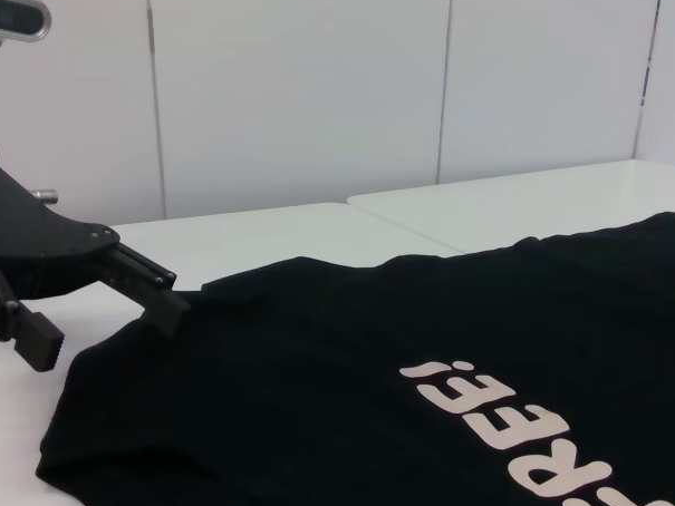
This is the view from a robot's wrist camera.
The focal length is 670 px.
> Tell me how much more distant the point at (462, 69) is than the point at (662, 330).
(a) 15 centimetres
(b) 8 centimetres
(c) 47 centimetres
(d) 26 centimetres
(c) 47 centimetres
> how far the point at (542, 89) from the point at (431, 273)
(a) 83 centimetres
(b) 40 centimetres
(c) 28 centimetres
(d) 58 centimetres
(d) 58 centimetres
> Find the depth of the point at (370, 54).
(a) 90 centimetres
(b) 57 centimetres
(a) 90 centimetres
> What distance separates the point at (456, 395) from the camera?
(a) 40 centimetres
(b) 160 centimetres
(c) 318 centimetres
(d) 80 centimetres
(a) 40 centimetres
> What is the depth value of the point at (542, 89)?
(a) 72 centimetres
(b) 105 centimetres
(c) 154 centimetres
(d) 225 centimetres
(b) 105 centimetres
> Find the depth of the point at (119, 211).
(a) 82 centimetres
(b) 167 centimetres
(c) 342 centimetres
(a) 82 centimetres
